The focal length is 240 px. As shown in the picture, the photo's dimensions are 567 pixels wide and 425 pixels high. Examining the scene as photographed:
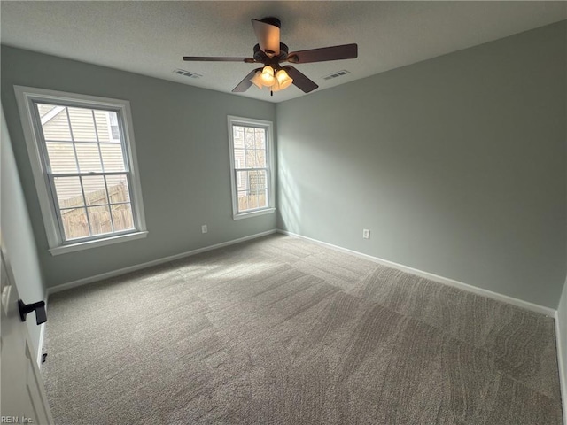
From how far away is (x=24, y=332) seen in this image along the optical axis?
3.10 feet

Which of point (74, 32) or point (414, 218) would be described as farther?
point (414, 218)

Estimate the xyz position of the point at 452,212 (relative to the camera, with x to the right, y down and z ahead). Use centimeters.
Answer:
(183, 0, 260)

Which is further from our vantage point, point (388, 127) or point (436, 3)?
point (388, 127)

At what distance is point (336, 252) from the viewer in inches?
147

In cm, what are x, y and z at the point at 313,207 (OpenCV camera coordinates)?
(50, -8, 404)

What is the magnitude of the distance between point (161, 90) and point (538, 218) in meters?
4.27

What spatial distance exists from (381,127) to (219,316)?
9.33ft

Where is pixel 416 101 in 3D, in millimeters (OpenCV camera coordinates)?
(1494, -1246, 2676)

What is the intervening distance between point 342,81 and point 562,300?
316 centimetres

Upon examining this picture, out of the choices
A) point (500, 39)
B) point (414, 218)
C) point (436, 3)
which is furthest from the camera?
point (414, 218)

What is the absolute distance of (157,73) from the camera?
2.90m

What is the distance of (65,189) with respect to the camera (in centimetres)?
262

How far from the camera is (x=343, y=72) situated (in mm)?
2863

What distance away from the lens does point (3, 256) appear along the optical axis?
0.83 m

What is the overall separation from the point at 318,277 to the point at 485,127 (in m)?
2.29

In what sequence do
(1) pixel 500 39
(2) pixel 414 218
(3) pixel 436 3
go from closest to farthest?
(3) pixel 436 3 < (1) pixel 500 39 < (2) pixel 414 218

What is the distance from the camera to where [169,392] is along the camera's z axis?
150cm

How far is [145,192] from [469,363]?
12.1 feet

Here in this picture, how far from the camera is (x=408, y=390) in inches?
58.9

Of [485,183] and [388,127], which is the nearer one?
[485,183]

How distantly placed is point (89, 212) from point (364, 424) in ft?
10.9

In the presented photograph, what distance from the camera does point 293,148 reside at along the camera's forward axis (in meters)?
4.14
